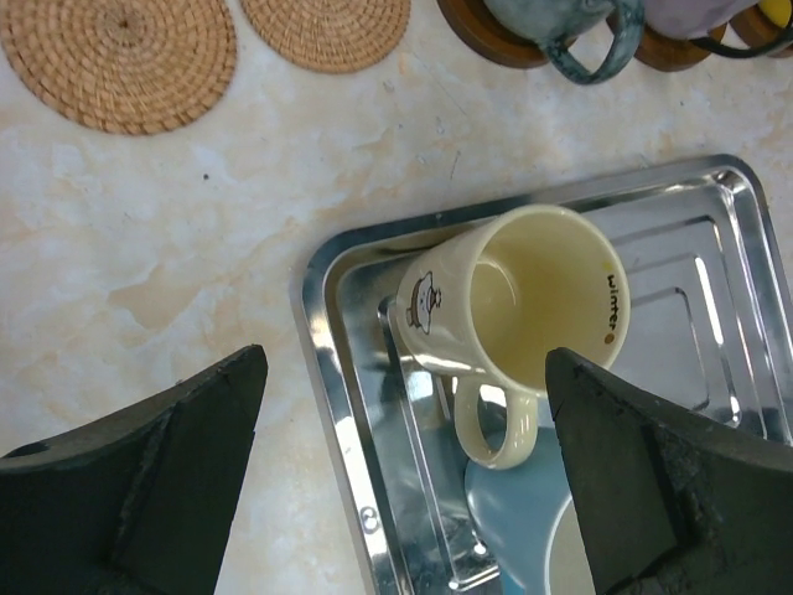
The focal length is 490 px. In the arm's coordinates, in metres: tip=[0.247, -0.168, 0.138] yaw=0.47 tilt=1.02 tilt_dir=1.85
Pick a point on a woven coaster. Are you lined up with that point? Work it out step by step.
Woven coaster: pixel (326, 36)
Spot straight below the gripper: (346, 358)
Error right in the image: about -0.015 m
Error up in the image: about 0.181 m
Image right, in the arm's axes = (cos(yaw), sin(yaw)) = (cos(0.47), sin(0.47)) = (0.892, 0.453)
Image up, in the arm's axes = (-sin(yaw), cos(yaw)) = (-0.453, 0.892)
Move = error right * image right + error up * image up = -0.015 * (0.892, 0.453) + 0.181 * (-0.453, 0.892) = (-0.095, 0.155) m
Goal = tip + move = (0.247, -0.168) + (-0.095, 0.155) = (0.152, -0.013) m
Length of the move = sqrt((-0.095)^2 + 0.155^2) = 0.182 m
Lined up (within 0.02 m)? 0.182 >= 0.02, so no
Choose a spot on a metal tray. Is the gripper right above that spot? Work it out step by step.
Metal tray: pixel (687, 223)
Spot straight below the gripper: (346, 358)
Error right in the image: about 0.247 m
Error up in the image: about 0.095 m
Image right, in the arm's axes = (cos(yaw), sin(yaw)) = (cos(0.47), sin(0.47)) = (0.892, 0.453)
Image up, in the arm's axes = (-sin(yaw), cos(yaw)) = (-0.453, 0.892)
Move = error right * image right + error up * image up = 0.247 * (0.892, 0.453) + 0.095 * (-0.453, 0.892) = (0.177, 0.197) m
Goal = tip + move = (0.247, -0.168) + (0.177, 0.197) = (0.424, 0.029) m
Length of the move = sqrt(0.177^2 + 0.197^2) = 0.265 m
Lined up (within 0.02 m)? 0.265 >= 0.02, so no
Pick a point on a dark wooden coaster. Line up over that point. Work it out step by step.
Dark wooden coaster: pixel (750, 24)
Spot straight below the gripper: (346, 358)
Error right in the image: about 0.304 m
Error up in the image: about 0.250 m
Image right, in the arm's axes = (cos(yaw), sin(yaw)) = (cos(0.47), sin(0.47)) = (0.892, 0.453)
Image up, in the arm's axes = (-sin(yaw), cos(yaw)) = (-0.453, 0.892)
Move = error right * image right + error up * image up = 0.304 * (0.892, 0.453) + 0.250 * (-0.453, 0.892) = (0.158, 0.361) m
Goal = tip + move = (0.247, -0.168) + (0.158, 0.361) = (0.405, 0.193) m
Length of the move = sqrt(0.158^2 + 0.361^2) = 0.394 m
Lined up before the move (within 0.02 m)? 0.394 >= 0.02, so no
